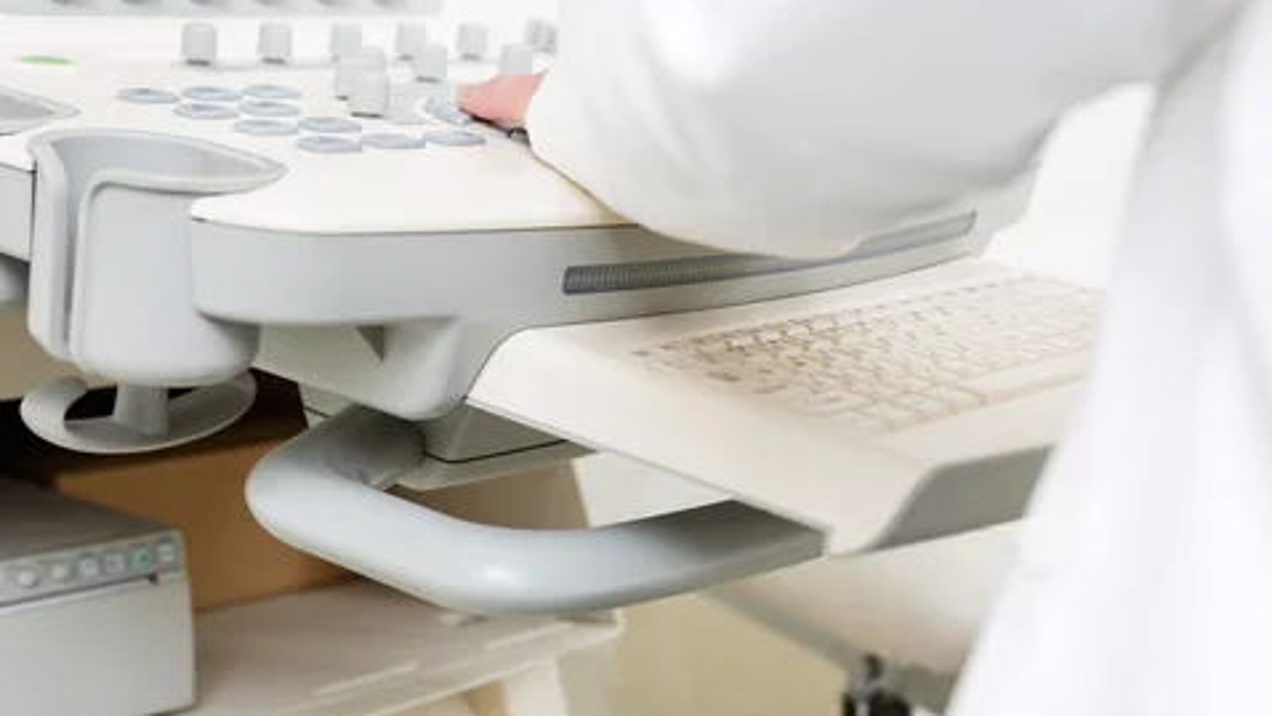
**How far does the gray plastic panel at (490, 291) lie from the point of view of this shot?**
Around 124 cm.

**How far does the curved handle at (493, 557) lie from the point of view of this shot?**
Around 120 cm.

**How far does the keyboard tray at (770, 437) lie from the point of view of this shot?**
Around 114 cm.

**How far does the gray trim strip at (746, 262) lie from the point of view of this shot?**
Around 136 cm.

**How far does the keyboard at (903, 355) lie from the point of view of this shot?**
Around 131 cm.

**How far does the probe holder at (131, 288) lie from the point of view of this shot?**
Around 121 cm.

